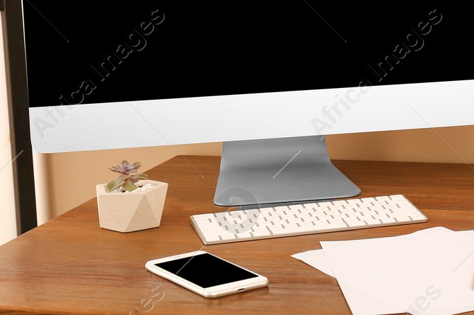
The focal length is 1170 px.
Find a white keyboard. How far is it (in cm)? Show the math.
Position in the image: (304, 218)
Endpoints: (193, 226), (420, 211)
Apparent size = √((420 - 193)² + (226 - 211)²) = 227 px
Physical size ≈ 28.0 cm
Distance = focal length · physical size / apparent size = 1170 · 28.0 / 227 = 144.3 cm
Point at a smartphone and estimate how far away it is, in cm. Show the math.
Position in the image: (207, 274)
Endpoints: (146, 263), (268, 284)
Apparent size = √((268 - 146)² + (284 - 263)²) = 124 px
Physical size ≈ 13.4 cm
Distance = focal length · physical size / apparent size = 1170 · 13.4 / 124 = 126.4 cm
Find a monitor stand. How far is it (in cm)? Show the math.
Position in the image: (280, 172)
Endpoints: (218, 172), (352, 181)
Apparent size = √((352 - 218)² + (181 - 172)²) = 134 px
Physical size ≈ 18.2 cm
Distance = focal length · physical size / apparent size = 1170 · 18.2 / 134 = 158.9 cm
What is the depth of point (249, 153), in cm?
161.2
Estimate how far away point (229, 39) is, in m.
1.54
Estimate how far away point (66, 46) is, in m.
1.51
